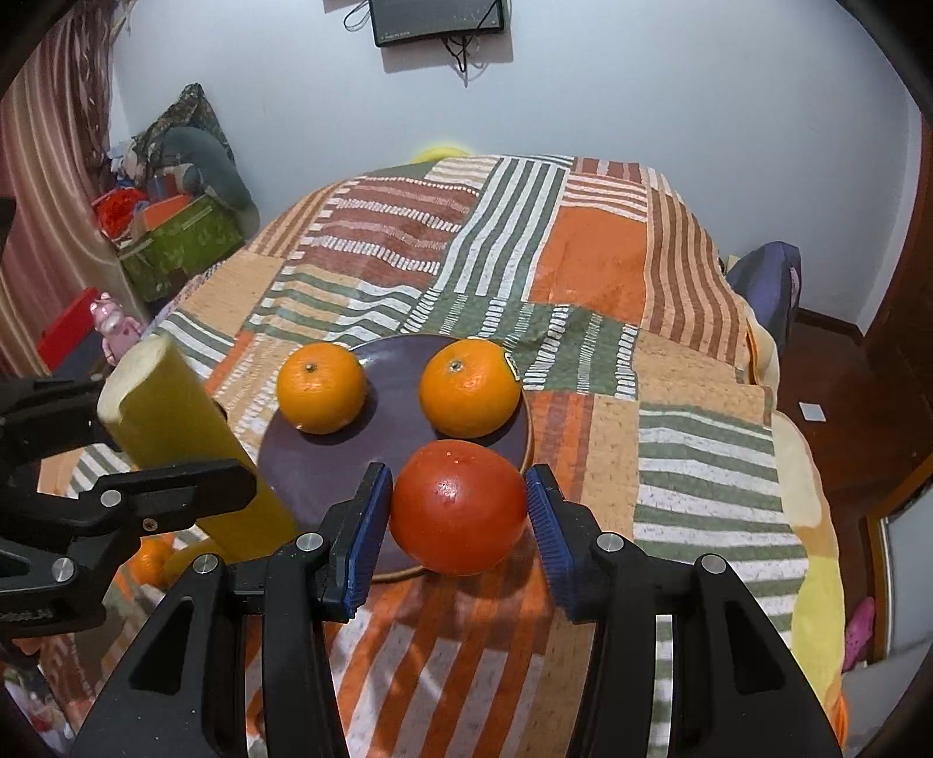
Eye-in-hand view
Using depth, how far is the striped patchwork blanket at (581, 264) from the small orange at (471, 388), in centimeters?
21.8 centimeters.
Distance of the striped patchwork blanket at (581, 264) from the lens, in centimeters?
33.9 centimeters.
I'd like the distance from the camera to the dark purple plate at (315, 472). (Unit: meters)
0.235 meters.
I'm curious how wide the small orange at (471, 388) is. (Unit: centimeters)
6.2 centimeters.
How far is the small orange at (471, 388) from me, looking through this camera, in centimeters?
20.7 centimeters.
